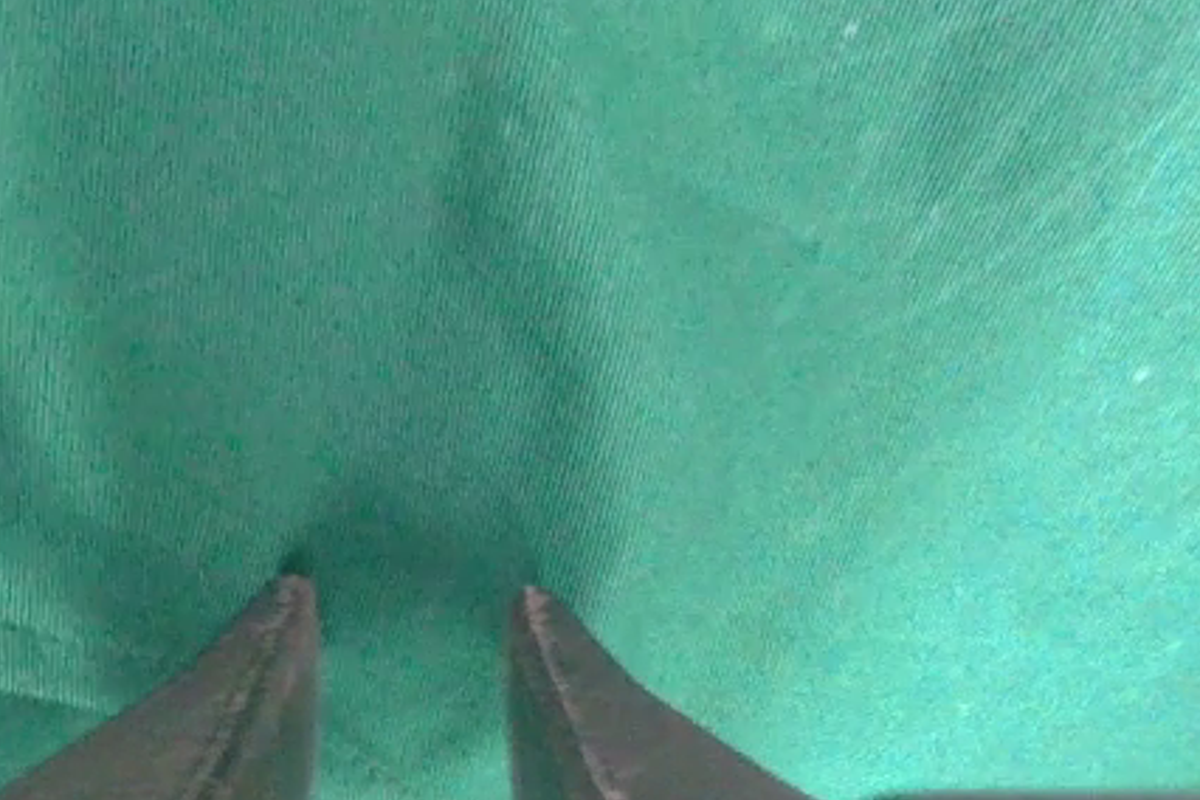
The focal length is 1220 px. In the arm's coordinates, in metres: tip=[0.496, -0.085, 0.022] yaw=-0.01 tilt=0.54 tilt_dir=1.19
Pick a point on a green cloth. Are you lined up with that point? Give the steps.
Green cloth: at (854, 218)
Spot straight below the gripper: (400, 600)
Gap right in the image ≈ 0.054 m
Gap up in the image ≈ 0.047 m
Image right, in the arm's axes = (cos(yaw), sin(yaw)) = (cos(-0.01), sin(-0.01)) = (1.000, -0.010)
Image up, in the arm's axes = (-sin(yaw), cos(yaw)) = (0.010, 1.000)
Move = gap right × image right + gap up × image up = 0.054 × (1.000, -0.010) + 0.047 × (0.010, 1.000) = (0.054, 0.046) m
Target = tip + move = (0.496, -0.085) + (0.054, 0.046) = (0.550, -0.039) m
Distance to move = √(0.054² + 0.046²) = 0.071 m
Lined up (within 0.02 m)? 0.071 ≥ 0.02, so no
